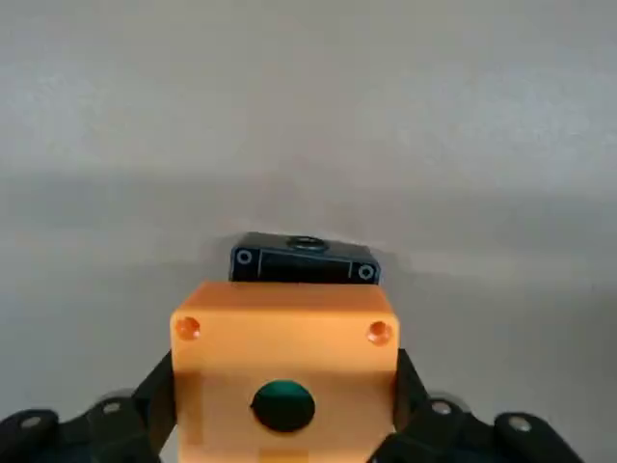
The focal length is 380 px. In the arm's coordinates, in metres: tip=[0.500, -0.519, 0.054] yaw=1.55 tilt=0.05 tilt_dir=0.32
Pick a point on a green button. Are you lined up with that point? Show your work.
Green button: at (284, 403)
Where the gripper would land: (290, 358)
Offset right in the image ≈ 0.000 m
Offset up in the image ≈ -0.002 m
Image right, in the arm's axes = (cos(yaw), sin(yaw)) = (cos(1.55), sin(1.55)) = (0.021, 1.000)
Image up, in the arm's axes = (-sin(yaw), cos(yaw)) = (-1.000, 0.021)
Move = offset right * image right + offset up * image up = 0.000 * (0.021, 1.000) + (-0.002) * (-1.000, 0.021) = (0.002, 0.000) m
New position = tip + move = (0.500, -0.519) + (0.002, 0.000) = (0.502, -0.519) m
Length of the move = sqrt(0.002^2 + 0.000^2) = 0.002 m
Lined up (within 0.02 m)? 0.002 < 0.02, so yes
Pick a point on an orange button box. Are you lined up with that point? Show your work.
Orange button box: at (284, 323)
Where the gripper would land: (290, 358)
Offset right in the image ≈ 0.000 m
Offset up in the image ≈ 0.028 m
Image right, in the arm's axes = (cos(yaw), sin(yaw)) = (cos(1.55), sin(1.55)) = (0.021, 1.000)
Image up, in the arm's axes = (-sin(yaw), cos(yaw)) = (-1.000, 0.021)
Move = offset right * image right + offset up * image up = 0.000 * (0.021, 1.000) + 0.028 * (-1.000, 0.021) = (-0.028, 0.001) m
New position = tip + move = (0.500, -0.519) + (-0.028, 0.001) = (0.472, -0.518) m
Length of the move = sqrt((-0.028)^2 + 0.001^2) = 0.028 m
Lined up (within 0.02 m)? 0.028 >= 0.02, so no
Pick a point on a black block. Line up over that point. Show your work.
Black block: at (304, 261)
Where the gripper would land: (290, 358)
Offset right in the image ≈ 0.006 m
Offset up in the image ≈ 0.035 m
Image right, in the arm's axes = (cos(yaw), sin(yaw)) = (cos(1.55), sin(1.55)) = (0.021, 1.000)
Image up, in the arm's axes = (-sin(yaw), cos(yaw)) = (-1.000, 0.021)
Move = offset right * image right + offset up * image up = 0.006 * (0.021, 1.000) + 0.035 * (-1.000, 0.021) = (-0.035, 0.007) m
New position = tip + move = (0.500, -0.519) + (-0.035, 0.007) = (0.465, -0.512) m
Length of the move = sqrt((-0.035)^2 + 0.007^2) = 0.036 m
Lined up to begin with (within 0.02 m)? 0.036 >= 0.02, so no
